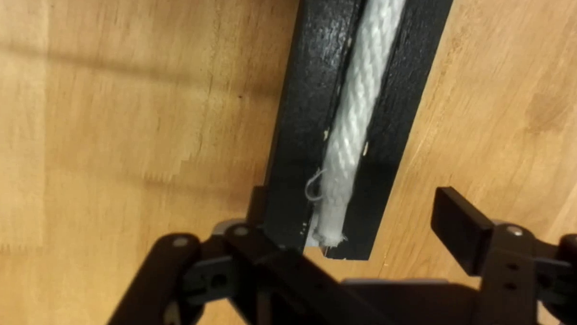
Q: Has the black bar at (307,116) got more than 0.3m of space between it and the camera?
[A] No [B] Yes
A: A
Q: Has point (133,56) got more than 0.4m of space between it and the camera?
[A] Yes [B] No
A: B
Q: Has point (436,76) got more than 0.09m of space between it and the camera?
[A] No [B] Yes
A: B
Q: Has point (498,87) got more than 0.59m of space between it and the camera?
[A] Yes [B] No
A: B
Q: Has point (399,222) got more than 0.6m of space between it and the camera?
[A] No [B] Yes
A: A
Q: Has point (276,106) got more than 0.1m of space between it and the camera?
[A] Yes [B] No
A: A
